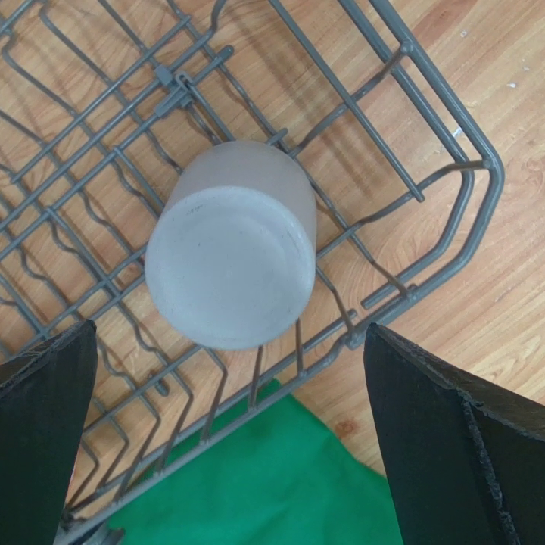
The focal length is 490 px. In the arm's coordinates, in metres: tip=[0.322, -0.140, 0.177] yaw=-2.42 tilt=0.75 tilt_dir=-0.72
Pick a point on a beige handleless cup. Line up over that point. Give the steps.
Beige handleless cup: at (230, 250)
Going straight down, the gripper lands at: (242, 313)
Offset right in the image ≈ -0.005 m
Offset up in the image ≈ 0.024 m
Image right, in the arm's axes = (cos(yaw), sin(yaw)) = (cos(-2.42), sin(-2.42)) = (-0.751, -0.661)
Image up, in the arm's axes = (-sin(yaw), cos(yaw)) = (0.661, -0.751)
Move = offset right × image right + offset up × image up = -0.005 × (-0.751, -0.661) + 0.024 × (0.661, -0.751) = (0.020, -0.015) m
Target = tip + move = (0.322, -0.140) + (0.020, -0.015) = (0.342, -0.155) m
Distance to move = √(0.020² + (-0.015)²) = 0.025 m
Lined up already (within 0.02 m)? 0.025 ≥ 0.02, so no
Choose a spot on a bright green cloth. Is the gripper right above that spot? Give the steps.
Bright green cloth: at (264, 483)
Going straight down, the gripper lands at: (242, 313)
Offset right in the image ≈ 0.004 m
Offset up in the image ≈ -0.137 m
Image right, in the arm's axes = (cos(yaw), sin(yaw)) = (cos(-2.42), sin(-2.42)) = (-0.751, -0.661)
Image up, in the arm's axes = (-sin(yaw), cos(yaw)) = (0.661, -0.751)
Move = offset right × image right + offset up × image up = 0.004 × (-0.751, -0.661) + (-0.137) × (0.661, -0.751) = (-0.094, 0.100) m
Target = tip + move = (0.322, -0.140) + (-0.094, 0.100) = (0.228, -0.040) m
Distance to move = √((-0.094)² + 0.100²) = 0.137 m
Lined up (within 0.02 m)? 0.137 ≥ 0.02, so no
